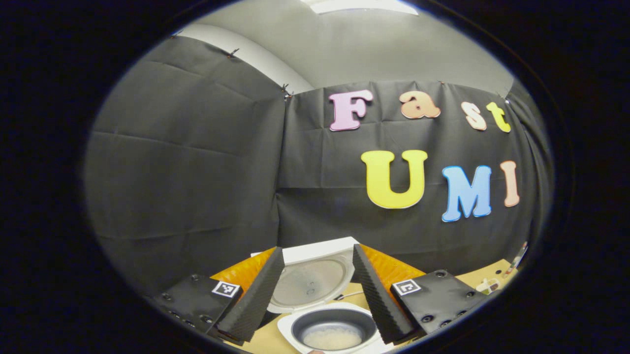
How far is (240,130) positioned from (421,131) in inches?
40.36

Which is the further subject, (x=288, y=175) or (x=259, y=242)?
(x=288, y=175)

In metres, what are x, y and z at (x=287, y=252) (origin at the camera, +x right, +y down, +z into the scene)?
(-0.054, 0.165, 0.271)

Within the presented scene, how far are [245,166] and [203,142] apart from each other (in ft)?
0.985

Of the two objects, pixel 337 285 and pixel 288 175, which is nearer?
pixel 337 285

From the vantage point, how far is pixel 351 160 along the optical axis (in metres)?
0.849

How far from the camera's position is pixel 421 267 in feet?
1.838

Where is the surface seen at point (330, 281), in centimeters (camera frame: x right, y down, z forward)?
(3.8, 31.7, 33.4)

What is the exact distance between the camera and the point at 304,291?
30.0 cm

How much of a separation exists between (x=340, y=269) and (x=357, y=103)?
3.338 ft

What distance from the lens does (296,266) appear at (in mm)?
264

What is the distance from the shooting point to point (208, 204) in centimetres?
61.9

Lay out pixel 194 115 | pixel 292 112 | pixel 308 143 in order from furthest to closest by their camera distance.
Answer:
pixel 292 112, pixel 308 143, pixel 194 115

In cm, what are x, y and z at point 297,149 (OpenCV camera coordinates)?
(-12.4, -22.0, 104.8)

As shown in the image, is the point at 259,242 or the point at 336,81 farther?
the point at 336,81

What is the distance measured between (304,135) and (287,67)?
2.325 metres

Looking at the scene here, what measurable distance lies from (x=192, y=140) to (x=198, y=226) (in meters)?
0.454

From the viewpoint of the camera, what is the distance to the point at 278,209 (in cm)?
102.0

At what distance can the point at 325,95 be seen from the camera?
1048 millimetres

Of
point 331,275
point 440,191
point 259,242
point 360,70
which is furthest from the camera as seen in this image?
point 360,70

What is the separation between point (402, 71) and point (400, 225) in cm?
261.6

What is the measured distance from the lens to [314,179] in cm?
93.4

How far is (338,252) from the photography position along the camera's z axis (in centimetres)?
30.4
